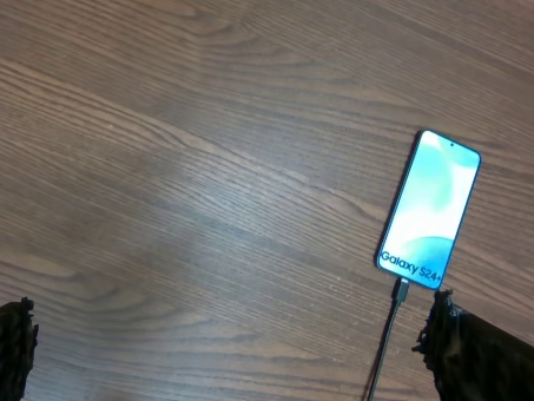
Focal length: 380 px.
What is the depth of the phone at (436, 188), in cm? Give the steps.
Real size ≈ 15.6 cm
Edge pixels: (406, 277), (453, 140)
Size in the image = √((453 - 406)² + (277 - 140)²) = 145 px
Distance from the camera = focal length × real size / size in the image = 380 × 15.6 / 145 = 40.9 cm
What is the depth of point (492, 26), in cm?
43.6
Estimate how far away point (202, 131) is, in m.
0.38
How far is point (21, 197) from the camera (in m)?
0.35
